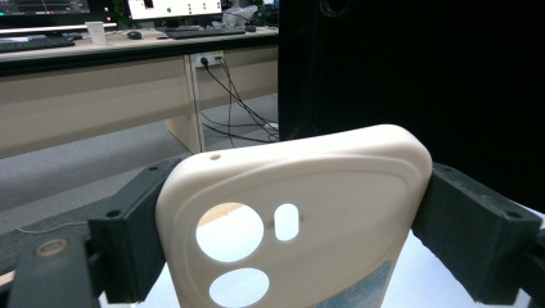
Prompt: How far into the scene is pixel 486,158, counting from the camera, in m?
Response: Approximately 0.936 m

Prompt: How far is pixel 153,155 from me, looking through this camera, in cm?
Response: Approximately 190.3 cm

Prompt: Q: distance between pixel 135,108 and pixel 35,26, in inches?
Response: Approximately 25.4 in

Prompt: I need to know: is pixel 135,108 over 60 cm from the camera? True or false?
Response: True

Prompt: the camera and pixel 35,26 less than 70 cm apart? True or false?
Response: False

